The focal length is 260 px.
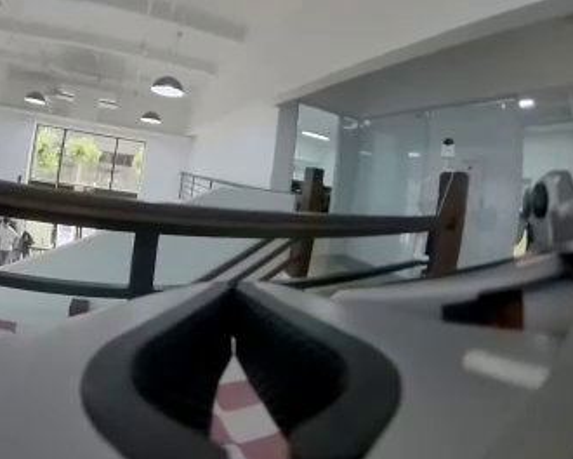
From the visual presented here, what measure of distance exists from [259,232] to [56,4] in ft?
15.275

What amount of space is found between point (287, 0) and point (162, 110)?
3487mm

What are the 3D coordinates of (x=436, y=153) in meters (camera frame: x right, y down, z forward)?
(2.132, -0.936, 3.474)

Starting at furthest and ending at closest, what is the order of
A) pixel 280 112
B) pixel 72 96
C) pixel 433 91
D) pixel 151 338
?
pixel 72 96 > pixel 280 112 > pixel 433 91 > pixel 151 338

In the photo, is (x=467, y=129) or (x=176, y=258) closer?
(x=176, y=258)

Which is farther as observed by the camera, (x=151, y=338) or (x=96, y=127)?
(x=96, y=127)

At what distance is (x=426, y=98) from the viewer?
9.937 ft

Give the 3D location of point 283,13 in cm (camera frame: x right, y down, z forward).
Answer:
(10.2, -273.4, 265.8)

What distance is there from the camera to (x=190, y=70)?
3.984 metres

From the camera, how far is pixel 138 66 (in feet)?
12.587

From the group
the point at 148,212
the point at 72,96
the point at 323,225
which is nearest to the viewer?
the point at 148,212

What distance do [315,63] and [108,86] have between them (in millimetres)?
4541

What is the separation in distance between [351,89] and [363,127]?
143.1cm

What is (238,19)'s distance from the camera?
3055mm

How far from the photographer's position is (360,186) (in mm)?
4514

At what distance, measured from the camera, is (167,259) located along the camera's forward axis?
75.99 inches

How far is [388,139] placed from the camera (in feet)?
13.201

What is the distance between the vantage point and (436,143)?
11.321 feet

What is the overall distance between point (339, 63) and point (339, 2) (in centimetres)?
64.7

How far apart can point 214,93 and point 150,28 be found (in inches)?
71.54

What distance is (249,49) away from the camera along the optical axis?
3479 mm

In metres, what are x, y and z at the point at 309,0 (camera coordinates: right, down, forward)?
(0.401, -2.477, 2.245)

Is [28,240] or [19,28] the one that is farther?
[28,240]
